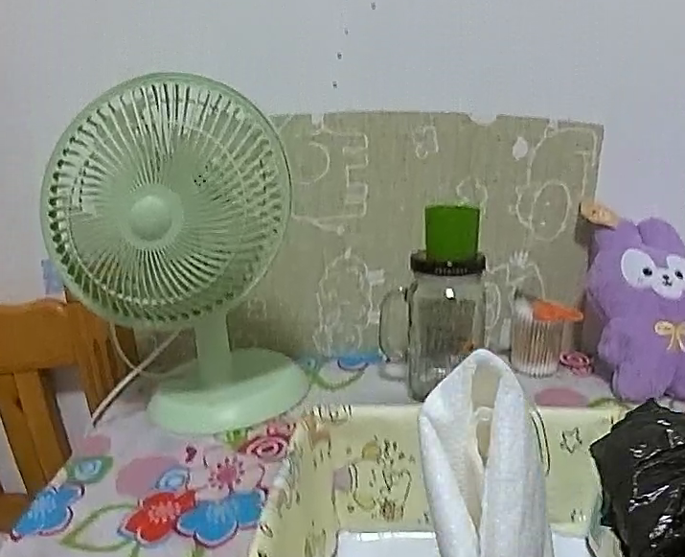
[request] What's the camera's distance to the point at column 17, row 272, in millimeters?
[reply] 709 millimeters.
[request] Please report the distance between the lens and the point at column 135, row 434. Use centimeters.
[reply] Somewhere near 54.6 centimeters.
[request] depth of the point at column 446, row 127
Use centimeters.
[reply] That's 64.7 centimeters.
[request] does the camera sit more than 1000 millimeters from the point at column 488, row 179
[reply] nope
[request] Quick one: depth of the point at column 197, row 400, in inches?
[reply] The depth is 22.2 inches.
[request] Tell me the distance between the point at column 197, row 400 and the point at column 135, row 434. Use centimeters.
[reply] The distance is about 7.2 centimeters.
